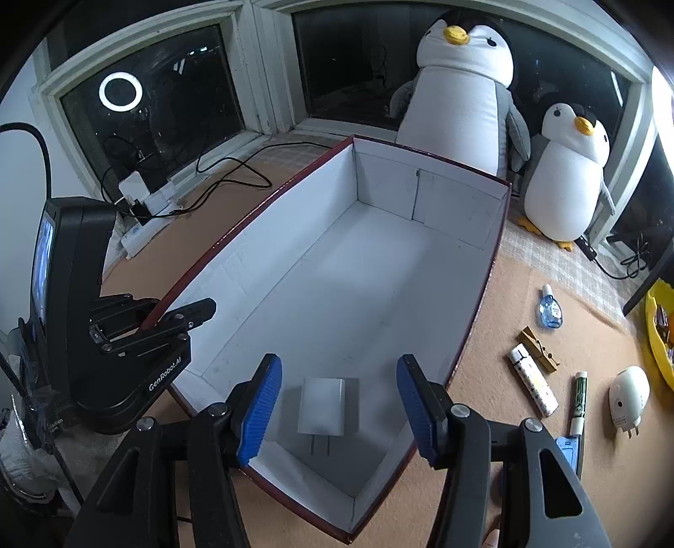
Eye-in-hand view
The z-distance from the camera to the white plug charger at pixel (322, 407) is 18.6 cm.
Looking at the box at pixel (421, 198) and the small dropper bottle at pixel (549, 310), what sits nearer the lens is the small dropper bottle.
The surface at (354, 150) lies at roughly 28.3 cm from the camera.
